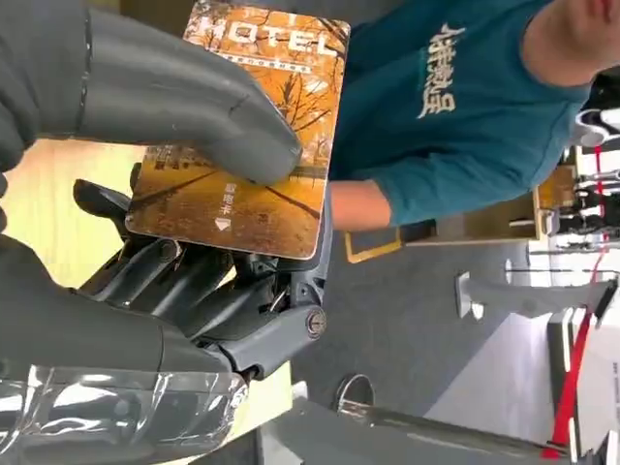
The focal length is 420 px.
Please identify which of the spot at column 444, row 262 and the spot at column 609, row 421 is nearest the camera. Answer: spot at column 444, row 262
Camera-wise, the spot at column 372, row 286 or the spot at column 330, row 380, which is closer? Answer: spot at column 330, row 380
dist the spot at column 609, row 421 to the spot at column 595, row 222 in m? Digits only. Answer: 2.58
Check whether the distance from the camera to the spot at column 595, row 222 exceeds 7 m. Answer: no
